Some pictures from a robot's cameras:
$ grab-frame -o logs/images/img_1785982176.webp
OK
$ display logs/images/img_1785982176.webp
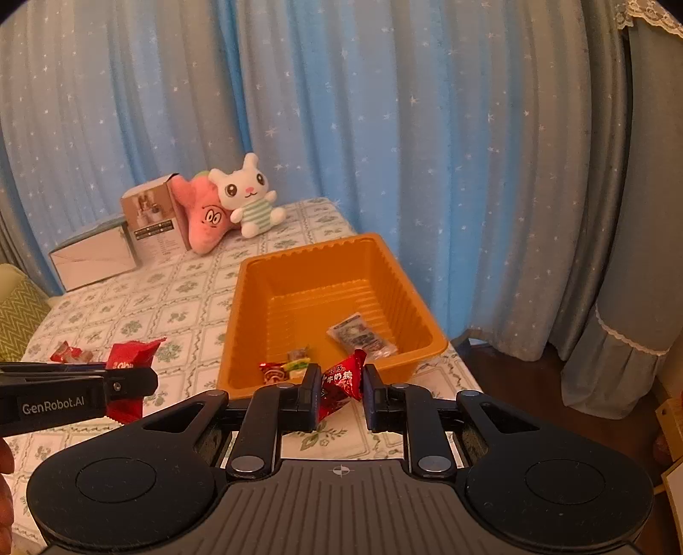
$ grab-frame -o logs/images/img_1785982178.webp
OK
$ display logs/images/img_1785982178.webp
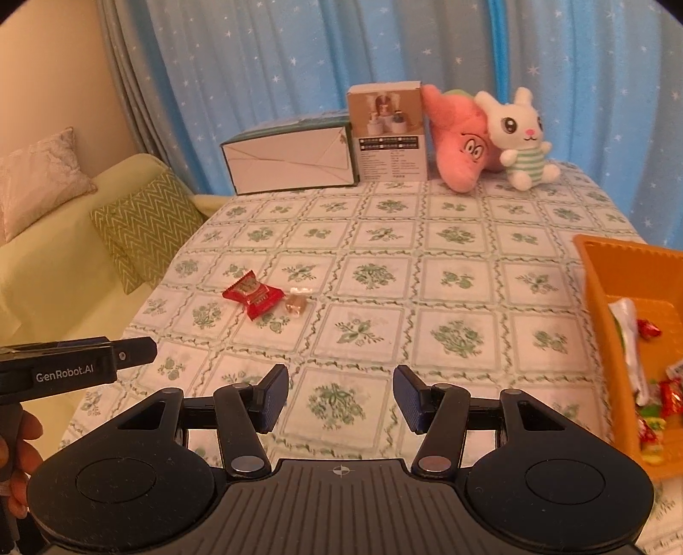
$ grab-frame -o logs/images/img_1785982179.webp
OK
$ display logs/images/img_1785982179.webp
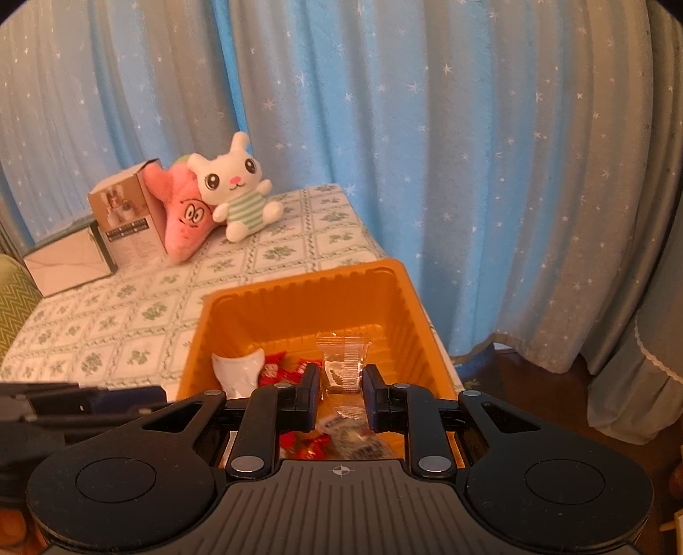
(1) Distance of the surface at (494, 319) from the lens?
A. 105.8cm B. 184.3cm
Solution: A
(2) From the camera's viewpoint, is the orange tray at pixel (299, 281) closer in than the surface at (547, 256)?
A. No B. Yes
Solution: B
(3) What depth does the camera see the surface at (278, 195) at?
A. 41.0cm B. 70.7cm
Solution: B
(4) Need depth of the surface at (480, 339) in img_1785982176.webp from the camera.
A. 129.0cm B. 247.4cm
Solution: A
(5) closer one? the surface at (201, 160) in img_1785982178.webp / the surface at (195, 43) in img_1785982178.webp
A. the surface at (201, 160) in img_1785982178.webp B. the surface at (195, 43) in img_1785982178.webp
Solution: B
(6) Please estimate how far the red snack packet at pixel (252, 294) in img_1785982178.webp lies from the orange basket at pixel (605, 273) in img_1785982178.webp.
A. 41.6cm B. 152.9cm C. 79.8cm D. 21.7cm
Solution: A
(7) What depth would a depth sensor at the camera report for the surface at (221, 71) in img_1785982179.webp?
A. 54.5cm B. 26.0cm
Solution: A
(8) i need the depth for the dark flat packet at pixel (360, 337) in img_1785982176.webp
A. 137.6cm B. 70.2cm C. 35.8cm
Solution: C
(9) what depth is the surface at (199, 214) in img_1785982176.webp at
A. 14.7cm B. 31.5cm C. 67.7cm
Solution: C
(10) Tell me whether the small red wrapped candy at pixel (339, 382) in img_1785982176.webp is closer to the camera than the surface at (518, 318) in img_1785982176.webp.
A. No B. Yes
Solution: B
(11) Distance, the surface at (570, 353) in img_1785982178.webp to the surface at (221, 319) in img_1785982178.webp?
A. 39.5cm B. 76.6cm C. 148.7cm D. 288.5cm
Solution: A
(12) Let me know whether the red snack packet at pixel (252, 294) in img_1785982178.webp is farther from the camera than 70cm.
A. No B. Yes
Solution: A
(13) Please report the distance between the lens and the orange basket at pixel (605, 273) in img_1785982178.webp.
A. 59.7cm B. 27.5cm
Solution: B
